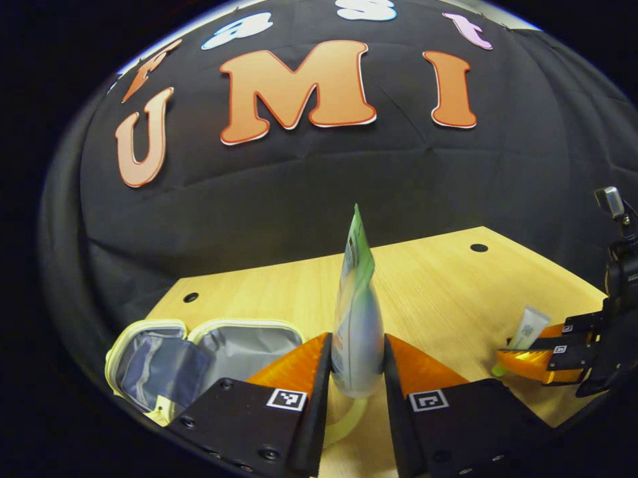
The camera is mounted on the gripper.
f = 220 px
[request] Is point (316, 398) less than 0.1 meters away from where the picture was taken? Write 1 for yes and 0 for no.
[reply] 1
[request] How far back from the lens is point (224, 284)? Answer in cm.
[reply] Roughly 61.6 centimeters
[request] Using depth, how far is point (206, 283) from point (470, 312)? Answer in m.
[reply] Roughly 0.736 meters
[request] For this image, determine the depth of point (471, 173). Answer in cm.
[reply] Roughly 52.1 centimeters
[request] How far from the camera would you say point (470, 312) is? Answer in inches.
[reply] Roughly 12.2 inches
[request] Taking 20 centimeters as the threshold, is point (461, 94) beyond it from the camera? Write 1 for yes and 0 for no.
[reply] 1
